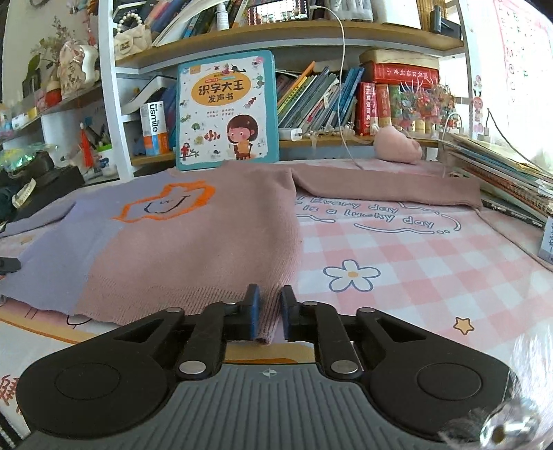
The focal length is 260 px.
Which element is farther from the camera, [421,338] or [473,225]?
[473,225]

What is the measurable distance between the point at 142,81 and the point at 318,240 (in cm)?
80.7

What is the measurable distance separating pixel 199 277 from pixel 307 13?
586mm

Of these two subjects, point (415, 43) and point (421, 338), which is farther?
point (415, 43)

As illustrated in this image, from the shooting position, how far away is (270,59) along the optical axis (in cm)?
51.2

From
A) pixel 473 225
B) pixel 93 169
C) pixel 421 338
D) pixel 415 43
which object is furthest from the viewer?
pixel 93 169

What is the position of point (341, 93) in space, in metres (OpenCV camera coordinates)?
(0.184, -0.343, 0.567)

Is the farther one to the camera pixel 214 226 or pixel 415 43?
pixel 415 43

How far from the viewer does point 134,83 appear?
0.639m

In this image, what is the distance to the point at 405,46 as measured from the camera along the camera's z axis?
1.559 ft

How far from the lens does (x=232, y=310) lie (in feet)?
0.308

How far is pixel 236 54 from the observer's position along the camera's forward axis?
517 millimetres

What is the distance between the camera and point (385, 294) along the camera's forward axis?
164 mm

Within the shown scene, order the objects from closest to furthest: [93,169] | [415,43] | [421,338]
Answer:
[421,338], [415,43], [93,169]

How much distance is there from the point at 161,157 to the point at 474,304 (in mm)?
684

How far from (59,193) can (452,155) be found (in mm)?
980

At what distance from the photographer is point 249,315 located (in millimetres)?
94

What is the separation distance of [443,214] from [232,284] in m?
0.265

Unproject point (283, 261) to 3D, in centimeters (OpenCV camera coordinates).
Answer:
(1.1, 2.2, 19.0)

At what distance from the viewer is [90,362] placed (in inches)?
1.92

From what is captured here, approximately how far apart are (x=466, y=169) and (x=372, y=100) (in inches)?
13.19

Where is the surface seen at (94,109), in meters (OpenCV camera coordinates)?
(-0.731, -0.508, 0.814)

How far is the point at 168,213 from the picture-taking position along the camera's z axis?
31.1 centimetres
